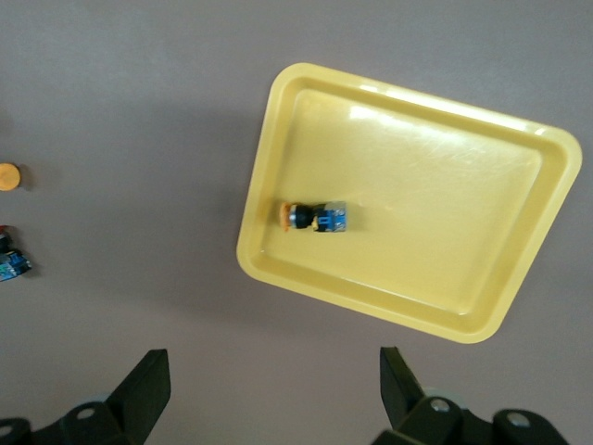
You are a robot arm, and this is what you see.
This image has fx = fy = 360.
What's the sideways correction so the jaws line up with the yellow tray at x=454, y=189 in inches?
7.7 inches to the right
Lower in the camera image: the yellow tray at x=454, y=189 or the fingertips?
the fingertips
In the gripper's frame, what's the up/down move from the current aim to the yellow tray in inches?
2.8 inches up
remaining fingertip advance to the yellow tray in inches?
around 10.3 inches
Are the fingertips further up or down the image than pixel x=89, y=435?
up
